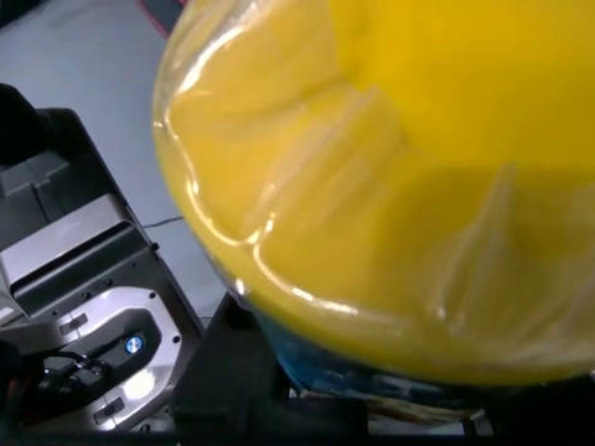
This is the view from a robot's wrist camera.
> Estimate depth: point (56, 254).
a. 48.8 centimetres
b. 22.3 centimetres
a
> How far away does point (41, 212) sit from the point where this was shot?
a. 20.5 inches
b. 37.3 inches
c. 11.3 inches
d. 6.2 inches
a
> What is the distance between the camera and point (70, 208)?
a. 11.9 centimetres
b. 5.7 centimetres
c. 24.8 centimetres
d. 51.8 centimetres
d
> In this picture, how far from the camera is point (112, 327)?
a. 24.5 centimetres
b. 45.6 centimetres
b
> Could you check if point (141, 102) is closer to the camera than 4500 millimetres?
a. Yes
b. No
a
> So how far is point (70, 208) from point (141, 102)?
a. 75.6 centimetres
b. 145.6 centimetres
b
